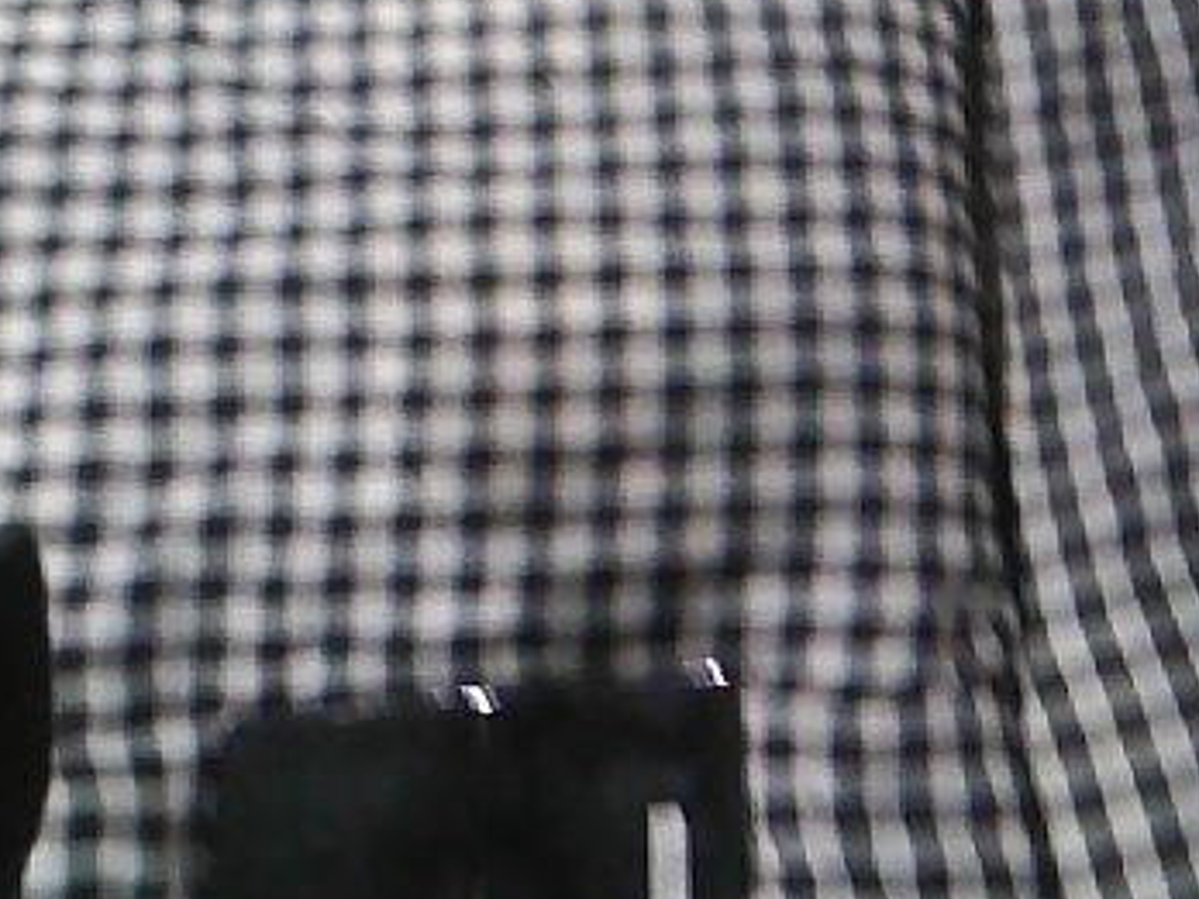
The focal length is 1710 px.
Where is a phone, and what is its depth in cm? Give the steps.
Pixel: (477, 814)
Edges: (193, 842), (749, 792)
Size in pixels = √((749 - 193)² + (842 - 792)²) = 558 px
Physical size ≈ 16.5 cm
Depth = focal length × physical size / size in pixels = 1710 × 16.5 / 558 = 50.6 cm
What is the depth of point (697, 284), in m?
0.554
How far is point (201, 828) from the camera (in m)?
0.510
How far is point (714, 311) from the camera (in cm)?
55.2
